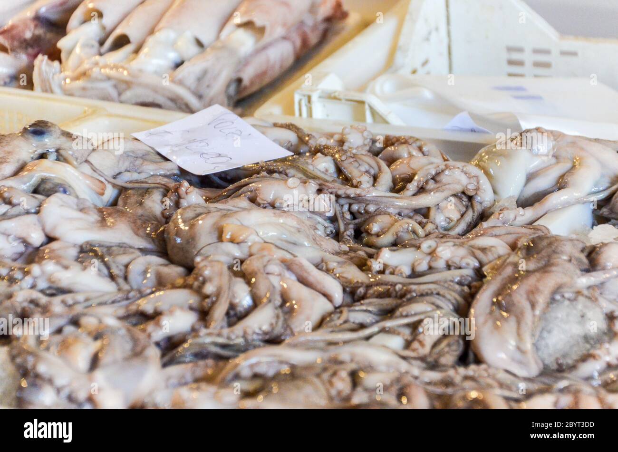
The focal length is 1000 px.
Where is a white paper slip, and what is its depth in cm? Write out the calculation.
Pixel: (212, 142)
Opposite edges: (133, 134), (291, 153)
Size in pixels = √((291 − 133)² + (153 − 134)²) = 159 px
Physical size ≈ 11.0 cm
Distance from the camera = focal length × physical size ÷ size in pixels = 1000 × 11.0 ÷ 159 = 69.2 cm
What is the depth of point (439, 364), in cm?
49.3
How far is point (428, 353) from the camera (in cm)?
49.7
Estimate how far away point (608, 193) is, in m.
0.638
